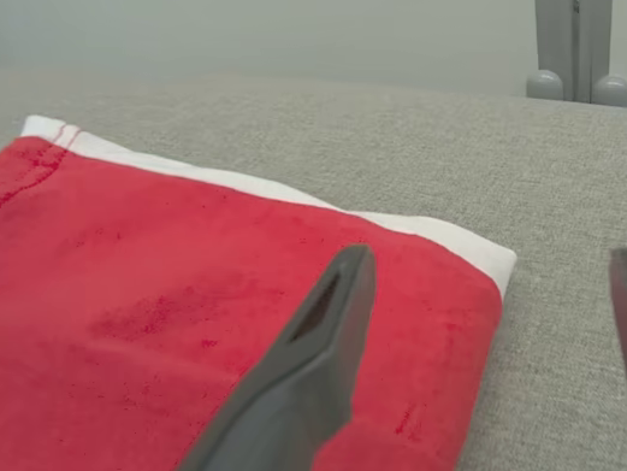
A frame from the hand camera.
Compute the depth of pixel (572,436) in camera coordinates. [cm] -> 15.5
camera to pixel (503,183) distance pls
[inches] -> 9.9
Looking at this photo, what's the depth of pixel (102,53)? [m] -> 0.921
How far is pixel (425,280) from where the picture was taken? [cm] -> 17.1
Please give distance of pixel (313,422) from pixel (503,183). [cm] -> 19.4
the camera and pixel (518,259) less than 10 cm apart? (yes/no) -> No.
